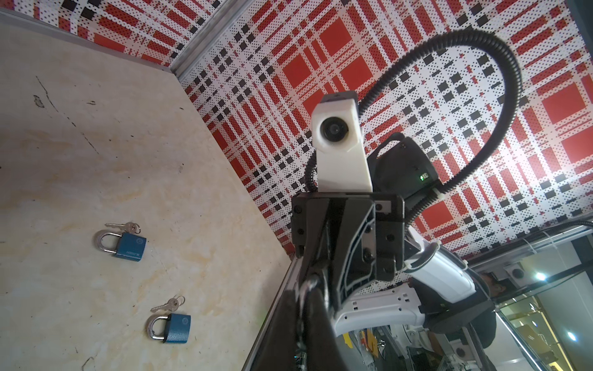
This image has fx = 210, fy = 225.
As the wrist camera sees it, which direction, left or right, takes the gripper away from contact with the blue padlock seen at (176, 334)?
right
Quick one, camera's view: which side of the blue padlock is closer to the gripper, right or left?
right
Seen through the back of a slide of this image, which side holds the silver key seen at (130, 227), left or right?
right
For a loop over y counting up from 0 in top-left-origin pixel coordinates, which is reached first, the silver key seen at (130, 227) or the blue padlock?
the silver key
